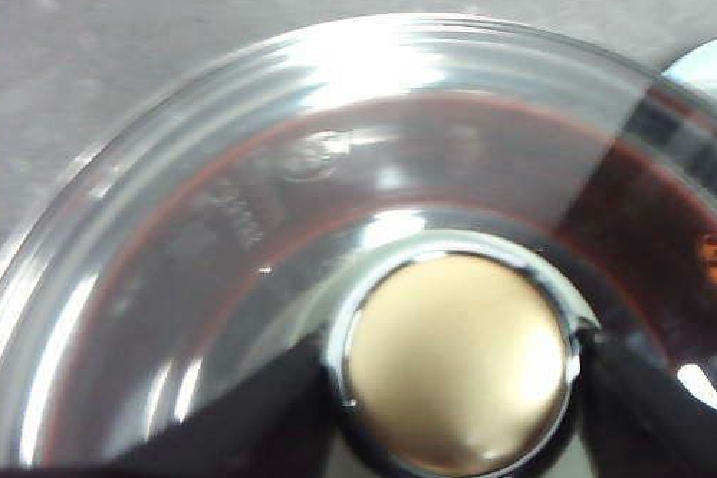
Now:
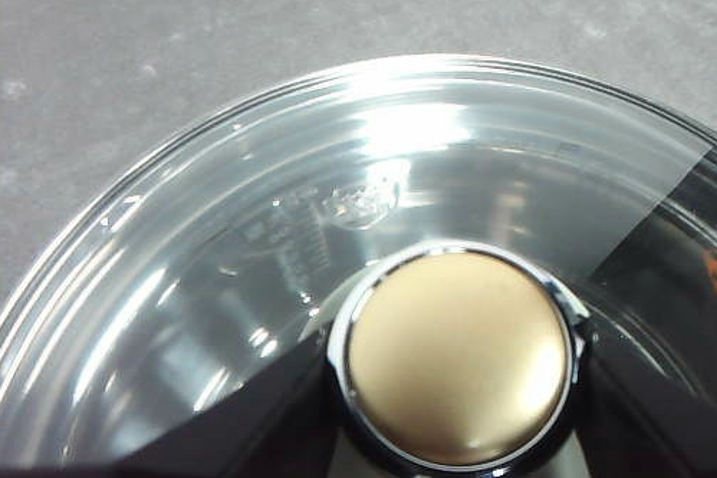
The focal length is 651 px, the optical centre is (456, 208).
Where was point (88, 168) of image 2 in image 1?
out of view
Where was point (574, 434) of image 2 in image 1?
moved
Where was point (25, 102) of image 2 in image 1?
out of view
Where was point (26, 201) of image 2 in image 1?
out of view
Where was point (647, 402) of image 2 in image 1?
on the gripper
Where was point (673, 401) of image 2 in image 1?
on the gripper
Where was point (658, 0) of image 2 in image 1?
out of view
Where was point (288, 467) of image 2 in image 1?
on the gripper
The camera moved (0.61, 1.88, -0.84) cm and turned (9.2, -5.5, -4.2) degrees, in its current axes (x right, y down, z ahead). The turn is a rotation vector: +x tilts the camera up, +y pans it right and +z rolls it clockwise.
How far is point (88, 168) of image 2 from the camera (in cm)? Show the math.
Match in image 1: out of view, so can't triangulate
Depth by eye ≈ 37.9 cm
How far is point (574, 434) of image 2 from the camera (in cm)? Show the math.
Match in image 1: it moved, so can't triangulate
Depth by eye ≈ 11.9 cm
